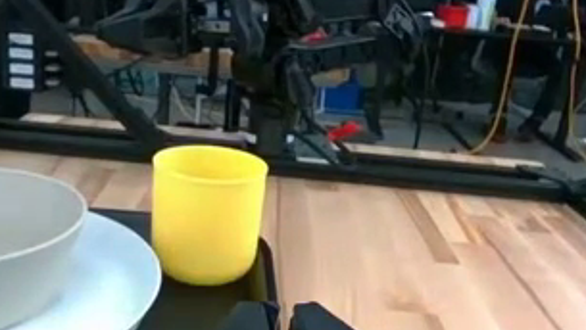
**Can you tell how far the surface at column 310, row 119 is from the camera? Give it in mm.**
762 mm

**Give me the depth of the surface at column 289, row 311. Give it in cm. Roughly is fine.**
46 cm

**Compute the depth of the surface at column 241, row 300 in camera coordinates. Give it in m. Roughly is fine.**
0.46 m

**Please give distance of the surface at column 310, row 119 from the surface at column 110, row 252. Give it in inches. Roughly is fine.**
14 in

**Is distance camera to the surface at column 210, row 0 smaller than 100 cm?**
yes

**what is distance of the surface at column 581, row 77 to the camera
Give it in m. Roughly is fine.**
4.46 m

